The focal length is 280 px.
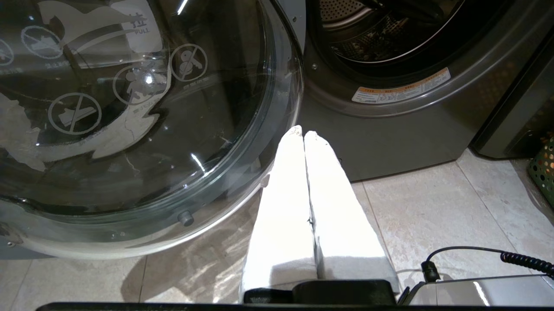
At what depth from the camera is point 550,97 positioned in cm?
72.6

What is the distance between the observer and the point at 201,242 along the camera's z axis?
2.671 ft

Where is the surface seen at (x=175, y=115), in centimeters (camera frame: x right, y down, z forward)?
(-14.2, -6.0, 40.7)

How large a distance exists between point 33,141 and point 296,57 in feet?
1.232

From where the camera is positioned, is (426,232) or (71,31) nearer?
(71,31)

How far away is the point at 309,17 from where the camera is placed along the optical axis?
1.688 ft

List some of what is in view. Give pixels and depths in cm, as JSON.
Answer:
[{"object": "open door", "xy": [130, 108], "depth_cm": 36.0}]

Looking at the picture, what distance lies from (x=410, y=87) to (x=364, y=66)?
0.121 metres

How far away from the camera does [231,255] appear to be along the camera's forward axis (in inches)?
30.83

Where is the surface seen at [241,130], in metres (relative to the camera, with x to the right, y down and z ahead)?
(-0.057, -0.046, 0.484)

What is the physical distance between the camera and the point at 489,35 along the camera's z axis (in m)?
0.608

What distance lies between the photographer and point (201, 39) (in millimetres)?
375

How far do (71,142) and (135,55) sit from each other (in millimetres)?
131

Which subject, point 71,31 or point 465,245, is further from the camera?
point 465,245

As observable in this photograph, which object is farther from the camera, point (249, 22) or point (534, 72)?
point (534, 72)

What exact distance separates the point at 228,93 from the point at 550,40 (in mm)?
761

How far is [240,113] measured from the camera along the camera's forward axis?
18.41 inches

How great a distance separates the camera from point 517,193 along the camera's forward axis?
0.848 meters
